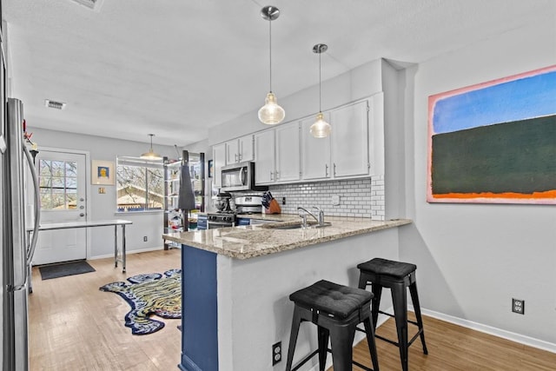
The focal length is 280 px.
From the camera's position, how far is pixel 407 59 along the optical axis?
287cm

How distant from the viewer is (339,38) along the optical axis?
2.50 m

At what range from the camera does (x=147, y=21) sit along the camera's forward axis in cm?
219

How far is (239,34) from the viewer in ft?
7.84

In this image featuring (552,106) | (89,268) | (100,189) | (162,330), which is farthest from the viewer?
(100,189)

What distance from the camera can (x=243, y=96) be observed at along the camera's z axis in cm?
388

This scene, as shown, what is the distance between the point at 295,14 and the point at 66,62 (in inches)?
90.9

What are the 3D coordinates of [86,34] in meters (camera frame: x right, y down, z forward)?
(-1.58, -1.24, 2.34)

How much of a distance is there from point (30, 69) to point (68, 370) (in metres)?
2.85

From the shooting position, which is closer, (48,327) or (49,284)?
(48,327)

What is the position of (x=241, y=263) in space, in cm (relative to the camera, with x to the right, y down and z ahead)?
(-20, 43, 155)

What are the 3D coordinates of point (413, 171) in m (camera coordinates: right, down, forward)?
(1.43, -0.15, 3.00)

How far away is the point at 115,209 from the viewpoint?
19.8ft

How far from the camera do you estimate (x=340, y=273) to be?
7.13ft

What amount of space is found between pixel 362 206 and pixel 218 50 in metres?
2.23

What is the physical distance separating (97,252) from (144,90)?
3917mm

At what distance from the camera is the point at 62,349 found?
230cm

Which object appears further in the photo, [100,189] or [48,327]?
[100,189]

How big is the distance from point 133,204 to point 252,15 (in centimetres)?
558

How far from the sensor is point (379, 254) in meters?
2.67

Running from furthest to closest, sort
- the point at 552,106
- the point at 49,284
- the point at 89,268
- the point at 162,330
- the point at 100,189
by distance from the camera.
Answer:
the point at 100,189
the point at 89,268
the point at 49,284
the point at 162,330
the point at 552,106

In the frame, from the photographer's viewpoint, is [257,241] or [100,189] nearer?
[257,241]

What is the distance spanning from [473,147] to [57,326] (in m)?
4.22
